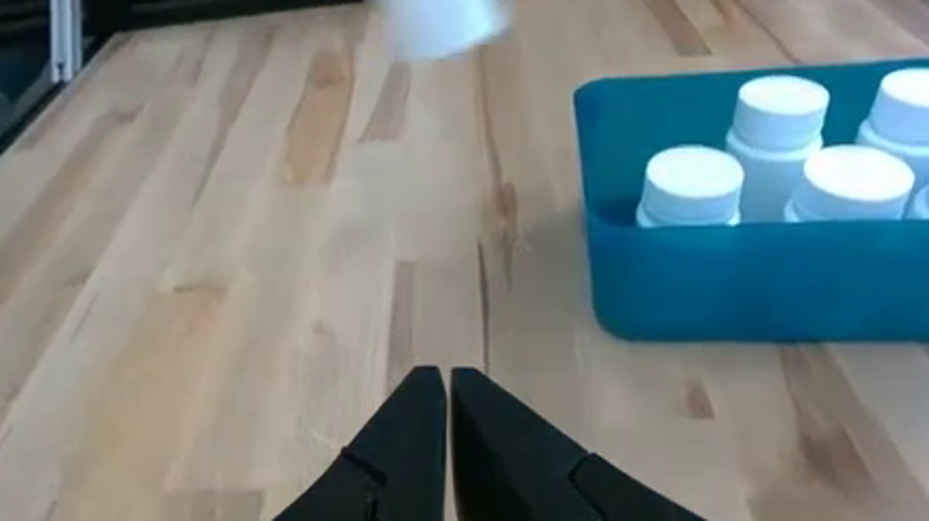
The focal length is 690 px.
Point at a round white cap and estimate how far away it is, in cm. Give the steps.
Location: (690, 187)
Edge pixels: (644, 185), (741, 185)
Apparent span = 741 - 644 = 97 px
Real span: about 3.5 cm
Depth = focal length * real span / apparent span = 690 * 3.5 / 97 = 24.9 cm
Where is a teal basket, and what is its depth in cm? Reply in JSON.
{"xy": [843, 280], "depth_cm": 26.0}
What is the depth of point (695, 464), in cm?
25.8
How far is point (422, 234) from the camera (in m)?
0.39
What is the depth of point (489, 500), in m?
0.08
